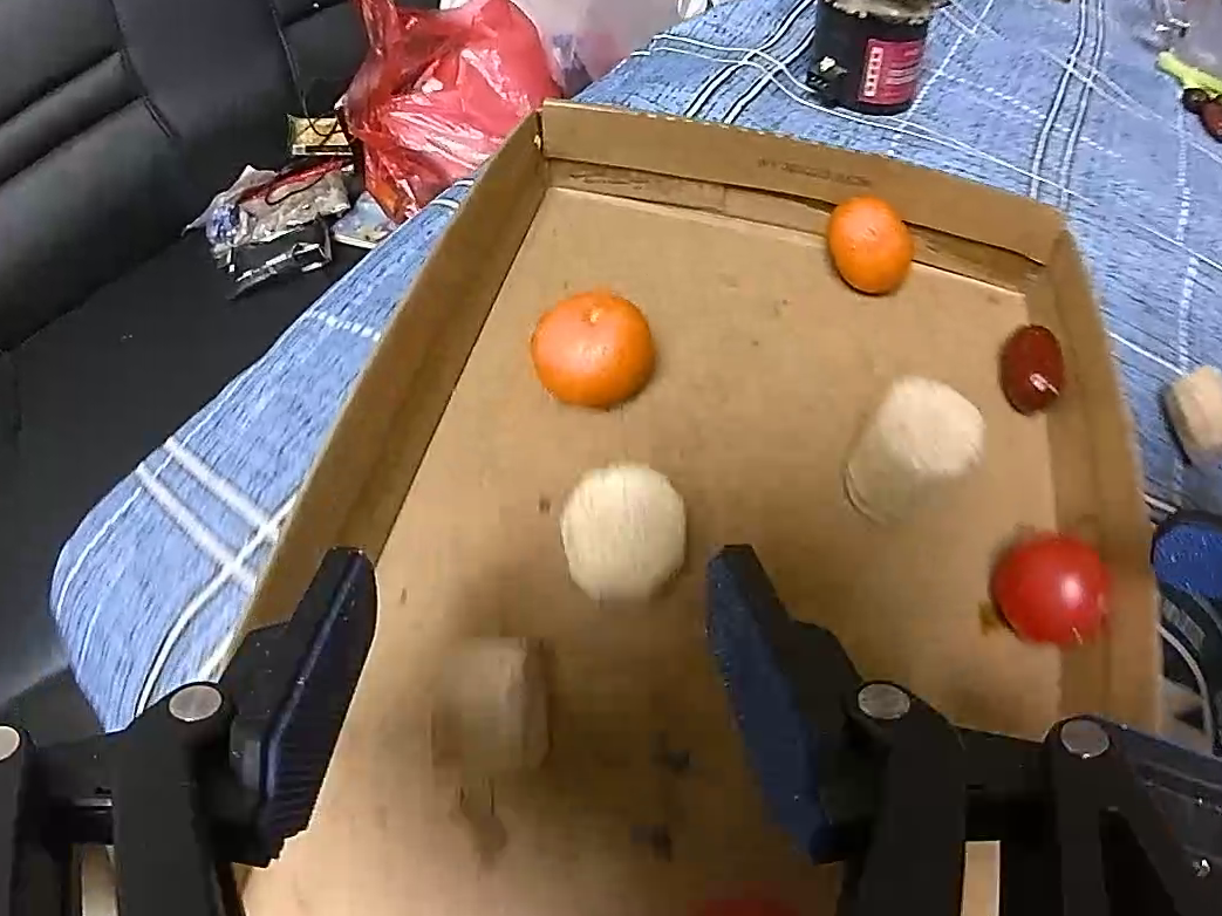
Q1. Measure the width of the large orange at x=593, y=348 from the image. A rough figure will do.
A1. 0.03 m

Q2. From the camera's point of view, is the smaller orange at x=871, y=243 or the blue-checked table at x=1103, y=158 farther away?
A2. The blue-checked table

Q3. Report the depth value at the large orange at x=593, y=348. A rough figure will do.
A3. 0.19 m

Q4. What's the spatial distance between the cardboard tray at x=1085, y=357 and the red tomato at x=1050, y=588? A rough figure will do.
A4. 0.09 m

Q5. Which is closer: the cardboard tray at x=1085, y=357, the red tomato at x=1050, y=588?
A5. The red tomato

